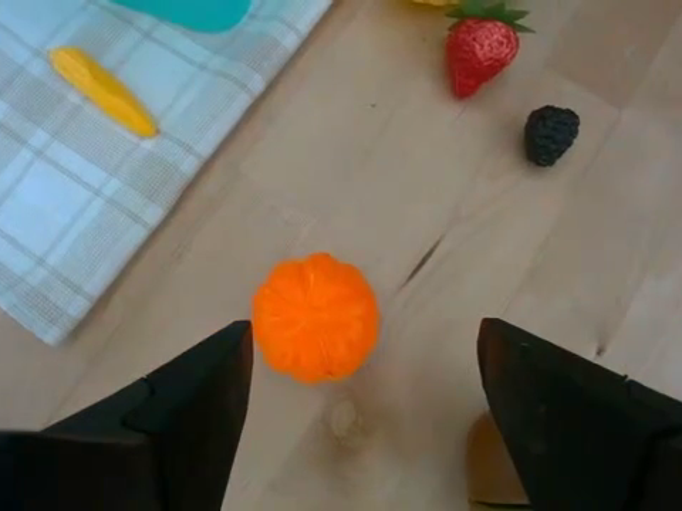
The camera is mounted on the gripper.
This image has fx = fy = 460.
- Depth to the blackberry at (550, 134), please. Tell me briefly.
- Depth: 0.214 m.
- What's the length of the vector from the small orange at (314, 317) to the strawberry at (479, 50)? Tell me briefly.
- Somewhere around 0.144 m.
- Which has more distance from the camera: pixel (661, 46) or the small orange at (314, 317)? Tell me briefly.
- Pixel (661, 46) is more distant.
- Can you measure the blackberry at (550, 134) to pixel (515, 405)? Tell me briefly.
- Around 0.167 m, point to point.
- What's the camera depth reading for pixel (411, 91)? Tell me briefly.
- Approximately 0.228 m.
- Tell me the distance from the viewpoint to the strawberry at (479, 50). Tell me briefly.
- Roughly 0.213 m.
